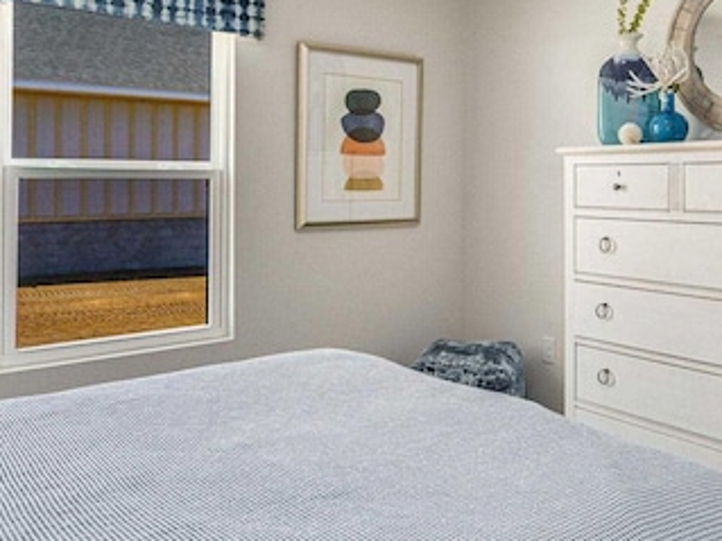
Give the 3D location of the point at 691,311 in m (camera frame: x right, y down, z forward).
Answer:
(1.11, 0.14, 2.56)

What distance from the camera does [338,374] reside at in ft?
7.28

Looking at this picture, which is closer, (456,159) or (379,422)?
(379,422)

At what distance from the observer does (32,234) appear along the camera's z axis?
318 centimetres

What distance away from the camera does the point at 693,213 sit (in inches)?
99.6

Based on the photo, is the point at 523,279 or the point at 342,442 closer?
the point at 342,442

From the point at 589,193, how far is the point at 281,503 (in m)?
1.95

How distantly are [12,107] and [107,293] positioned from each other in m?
0.81

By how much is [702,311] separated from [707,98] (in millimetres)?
946

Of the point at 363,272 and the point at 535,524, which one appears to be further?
the point at 363,272

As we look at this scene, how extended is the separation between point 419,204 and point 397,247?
26cm

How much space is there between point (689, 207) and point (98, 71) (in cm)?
233

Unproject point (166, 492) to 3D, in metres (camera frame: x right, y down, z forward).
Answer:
(-0.33, 0.38, 1.46)

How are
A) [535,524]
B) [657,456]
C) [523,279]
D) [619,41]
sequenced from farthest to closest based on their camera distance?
[523,279] > [619,41] > [657,456] > [535,524]

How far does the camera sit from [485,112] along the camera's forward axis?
13.2ft

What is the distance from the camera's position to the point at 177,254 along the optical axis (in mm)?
3492

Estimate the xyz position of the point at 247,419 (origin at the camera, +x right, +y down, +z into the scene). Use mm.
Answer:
(-246, 330, 1869)

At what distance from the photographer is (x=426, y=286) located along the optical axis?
4117 millimetres

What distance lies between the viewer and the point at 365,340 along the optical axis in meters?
3.93

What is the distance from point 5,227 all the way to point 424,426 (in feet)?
6.54

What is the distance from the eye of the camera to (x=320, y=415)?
1.88 metres

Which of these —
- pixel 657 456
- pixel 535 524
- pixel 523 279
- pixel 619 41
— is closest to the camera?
pixel 535 524

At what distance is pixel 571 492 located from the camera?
1361mm
